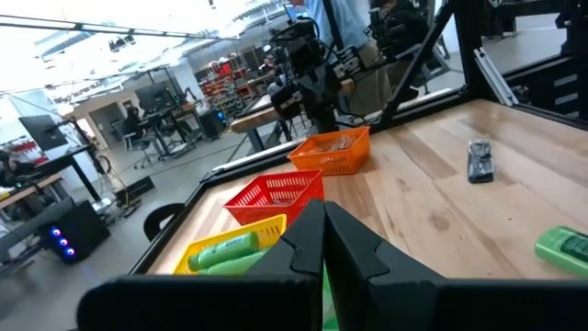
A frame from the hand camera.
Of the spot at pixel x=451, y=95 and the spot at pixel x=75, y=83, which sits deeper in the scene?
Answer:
The spot at pixel x=75, y=83 is farther.
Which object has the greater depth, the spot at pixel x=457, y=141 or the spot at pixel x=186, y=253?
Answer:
The spot at pixel x=457, y=141 is the farther one.
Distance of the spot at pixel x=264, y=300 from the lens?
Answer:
Maybe 3.5 cm.
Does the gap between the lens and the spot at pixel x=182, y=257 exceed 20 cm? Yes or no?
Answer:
Yes
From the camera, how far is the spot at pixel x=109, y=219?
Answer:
386.2 cm.
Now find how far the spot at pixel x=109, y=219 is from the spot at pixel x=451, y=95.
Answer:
roughly 427.8 cm
